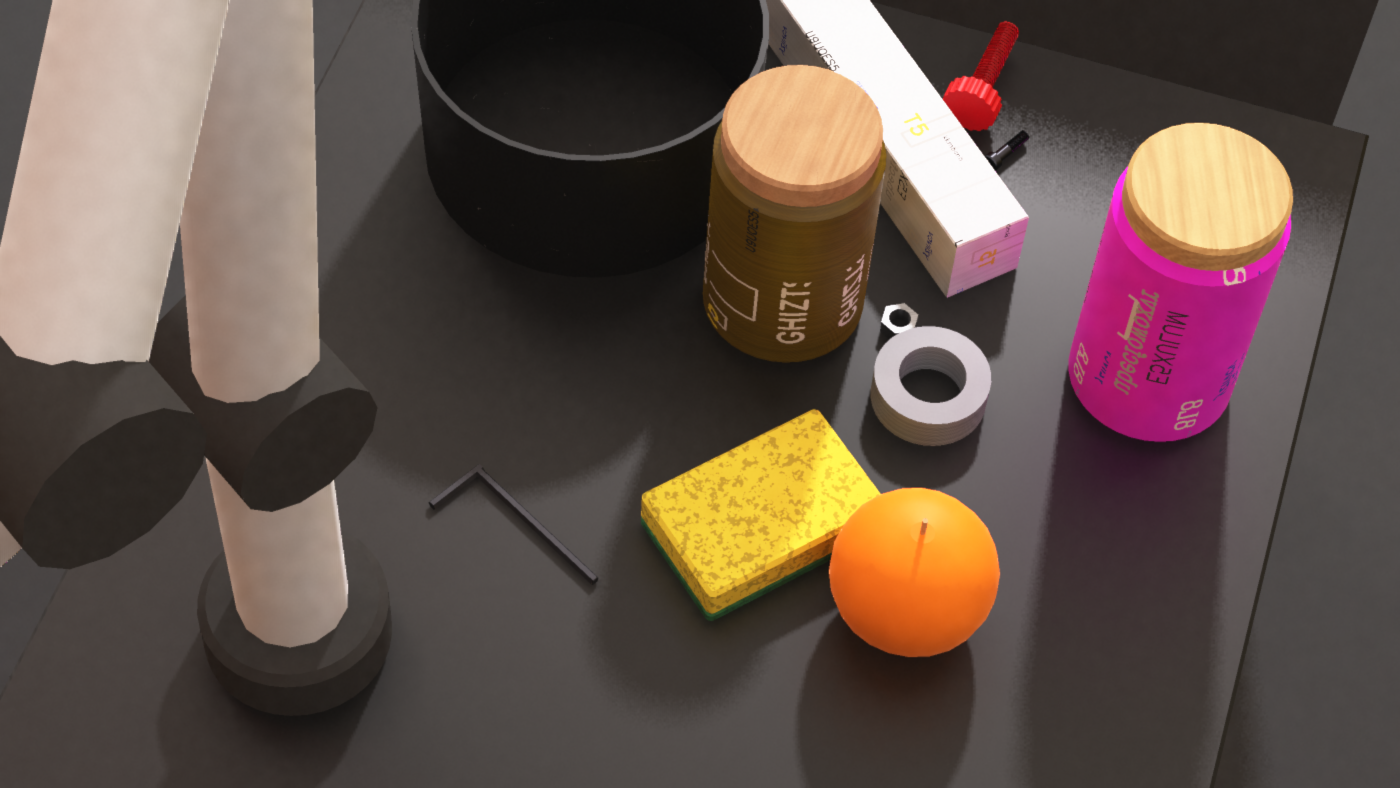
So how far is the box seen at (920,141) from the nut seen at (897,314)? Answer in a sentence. Taking depth into account, the box seen at (920,141) and the nut seen at (897,314) are 0.09 meters apart.
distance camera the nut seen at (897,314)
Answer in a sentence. In camera coordinates, the nut seen at (897,314) has a depth of 1.33 meters.
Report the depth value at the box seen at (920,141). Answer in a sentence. Measured from the camera, the box seen at (920,141) is 1.34 meters away.
